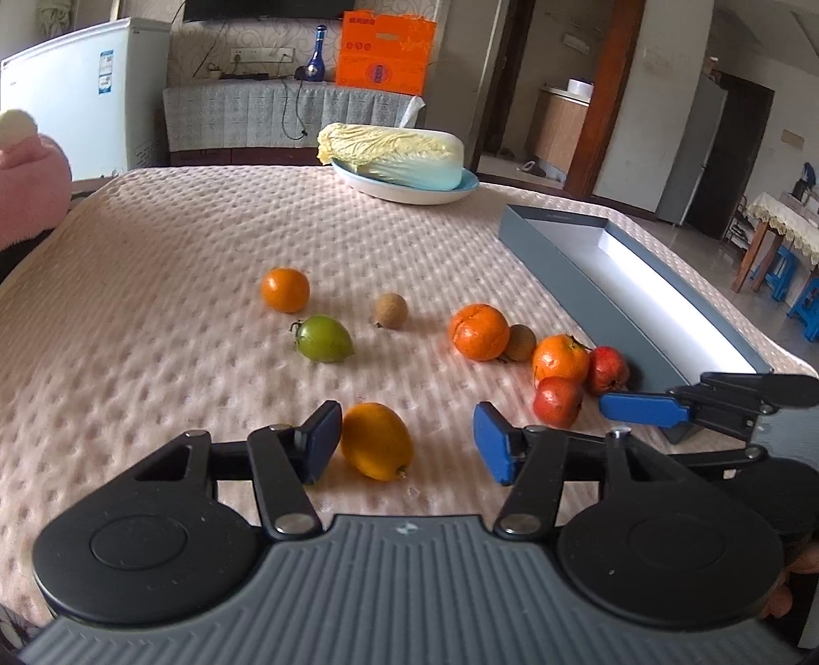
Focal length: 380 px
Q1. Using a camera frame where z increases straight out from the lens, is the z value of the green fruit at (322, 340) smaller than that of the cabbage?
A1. yes

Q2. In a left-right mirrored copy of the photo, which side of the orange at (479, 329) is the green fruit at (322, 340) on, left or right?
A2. right

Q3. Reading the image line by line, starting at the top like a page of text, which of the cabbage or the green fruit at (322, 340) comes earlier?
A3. the cabbage

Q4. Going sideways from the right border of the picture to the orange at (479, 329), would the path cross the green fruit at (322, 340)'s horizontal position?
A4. no

